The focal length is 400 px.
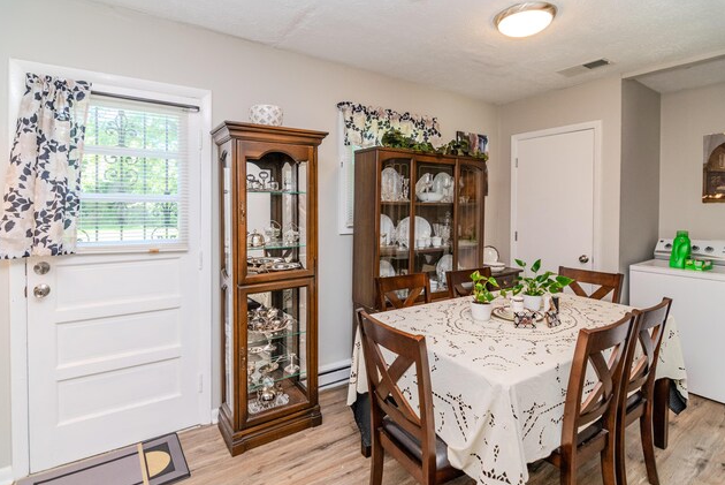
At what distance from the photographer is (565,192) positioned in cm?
371

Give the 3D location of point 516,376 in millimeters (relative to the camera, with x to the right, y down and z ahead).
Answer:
(546, 475, 1417)

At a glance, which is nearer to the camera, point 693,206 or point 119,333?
point 119,333

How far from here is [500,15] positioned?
229 centimetres

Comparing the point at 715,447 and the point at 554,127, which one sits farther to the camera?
the point at 554,127

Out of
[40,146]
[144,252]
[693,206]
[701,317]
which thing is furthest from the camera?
[693,206]

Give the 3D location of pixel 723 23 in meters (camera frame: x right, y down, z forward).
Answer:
(2.20, -1.33, 2.43)

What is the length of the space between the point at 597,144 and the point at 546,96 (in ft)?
2.37

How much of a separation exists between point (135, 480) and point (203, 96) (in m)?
2.21

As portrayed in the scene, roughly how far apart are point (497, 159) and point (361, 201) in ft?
6.59

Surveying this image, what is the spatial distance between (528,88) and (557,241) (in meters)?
1.45

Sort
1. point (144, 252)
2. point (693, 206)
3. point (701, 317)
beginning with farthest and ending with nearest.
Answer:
point (693, 206)
point (701, 317)
point (144, 252)

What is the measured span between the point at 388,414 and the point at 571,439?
688 millimetres

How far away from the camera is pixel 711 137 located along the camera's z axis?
3.51 m

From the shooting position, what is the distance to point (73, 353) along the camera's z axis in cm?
221

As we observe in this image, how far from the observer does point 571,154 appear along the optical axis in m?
3.65

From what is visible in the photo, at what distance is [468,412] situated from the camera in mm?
1456

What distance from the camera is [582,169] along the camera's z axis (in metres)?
3.57

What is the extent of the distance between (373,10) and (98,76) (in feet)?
5.15

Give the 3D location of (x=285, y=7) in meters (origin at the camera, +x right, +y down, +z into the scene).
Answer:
(-0.43, -1.31, 2.23)

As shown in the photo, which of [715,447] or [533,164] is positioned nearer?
[715,447]

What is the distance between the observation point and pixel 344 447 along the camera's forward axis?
2.36 meters

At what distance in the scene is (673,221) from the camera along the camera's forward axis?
377cm
